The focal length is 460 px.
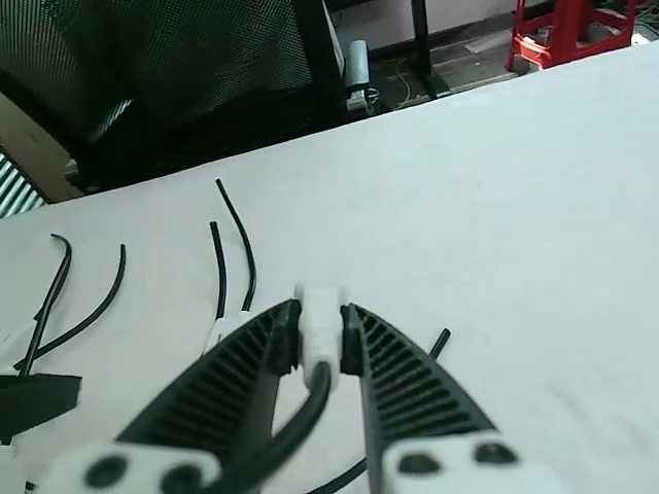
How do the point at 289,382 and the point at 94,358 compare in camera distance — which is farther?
the point at 94,358

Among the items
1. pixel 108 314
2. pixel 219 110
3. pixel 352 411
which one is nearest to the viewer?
pixel 352 411

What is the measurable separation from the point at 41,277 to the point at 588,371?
0.41 metres

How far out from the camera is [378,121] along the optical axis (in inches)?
17.50

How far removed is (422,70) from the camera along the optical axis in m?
2.02

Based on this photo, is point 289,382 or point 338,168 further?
point 338,168

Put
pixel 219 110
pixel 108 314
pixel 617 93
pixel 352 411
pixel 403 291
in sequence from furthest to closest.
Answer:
1. pixel 219 110
2. pixel 617 93
3. pixel 108 314
4. pixel 403 291
5. pixel 352 411

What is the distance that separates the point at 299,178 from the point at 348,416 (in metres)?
0.22

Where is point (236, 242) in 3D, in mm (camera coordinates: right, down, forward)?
(-82, -4, 367)

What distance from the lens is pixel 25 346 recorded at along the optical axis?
0.33m

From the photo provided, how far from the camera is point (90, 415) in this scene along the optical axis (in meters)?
0.28

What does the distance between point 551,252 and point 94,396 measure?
0.30 meters

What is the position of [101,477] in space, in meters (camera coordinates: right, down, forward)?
(-0.036, 0.034, 0.070)

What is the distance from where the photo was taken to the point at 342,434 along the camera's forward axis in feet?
0.79

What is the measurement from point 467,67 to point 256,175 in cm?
179.7

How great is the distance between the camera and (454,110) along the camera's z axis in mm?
428

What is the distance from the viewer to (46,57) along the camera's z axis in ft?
2.15

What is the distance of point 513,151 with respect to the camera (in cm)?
36.8

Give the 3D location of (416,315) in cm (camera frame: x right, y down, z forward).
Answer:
(4.6, 4.1, 28.1)

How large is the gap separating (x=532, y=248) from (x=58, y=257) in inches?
15.13

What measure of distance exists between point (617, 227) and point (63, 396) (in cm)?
30.7

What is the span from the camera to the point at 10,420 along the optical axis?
13.5cm
